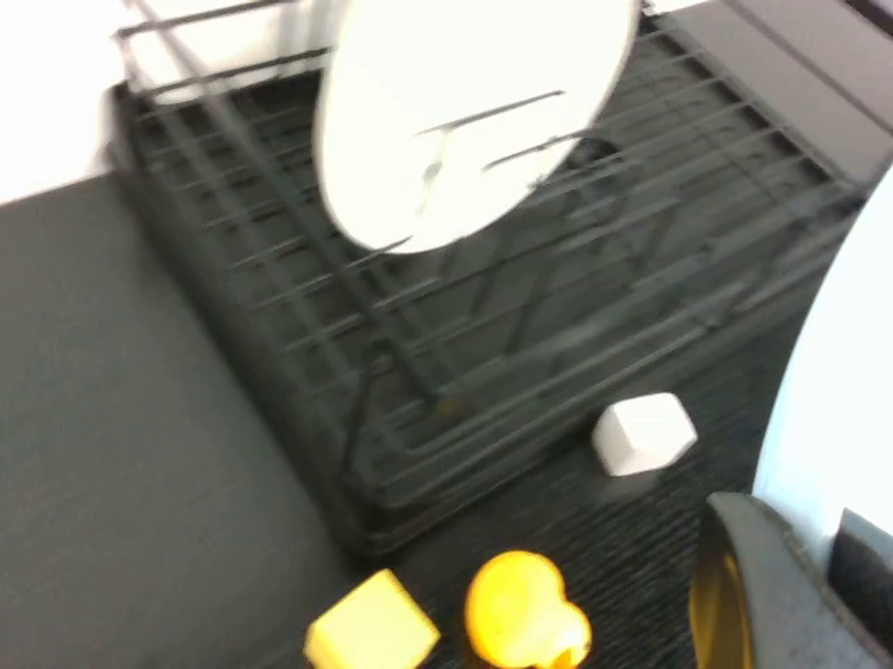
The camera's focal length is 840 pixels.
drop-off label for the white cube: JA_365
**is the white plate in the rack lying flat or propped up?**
Propped up in the rack

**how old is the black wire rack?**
Can't tell the rack's age from a photo.

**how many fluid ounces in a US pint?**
A US pint is 16 US fluid ounces.

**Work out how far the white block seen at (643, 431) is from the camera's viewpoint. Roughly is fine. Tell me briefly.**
Along the camera's viewing axis, the white block seen at (643, 431) is 17 inches out.

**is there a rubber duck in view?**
Yes, there is.

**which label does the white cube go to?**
JA_365

